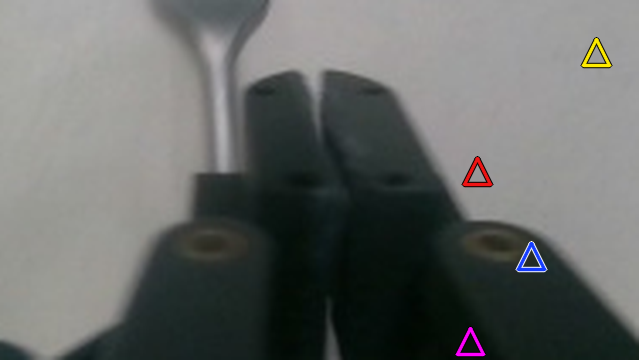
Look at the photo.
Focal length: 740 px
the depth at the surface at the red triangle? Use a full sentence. The range from the camera to the surface at the red triangle is 5.7 inches.
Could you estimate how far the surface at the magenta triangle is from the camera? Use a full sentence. Relative to the camera, the surface at the magenta triangle sits at a depth of 2.8 inches.
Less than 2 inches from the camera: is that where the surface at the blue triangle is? No
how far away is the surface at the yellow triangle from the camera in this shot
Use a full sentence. In camera coordinates, the surface at the yellow triangle has a depth of 6.2 inches.
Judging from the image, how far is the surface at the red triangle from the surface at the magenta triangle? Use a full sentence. The surface at the red triangle and the surface at the magenta triangle are 3.0 inches apart.
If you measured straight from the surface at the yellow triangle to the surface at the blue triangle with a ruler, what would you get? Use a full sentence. Taking depth into account, the surface at the yellow triangle and the surface at the blue triangle are 3.5 inches apart.
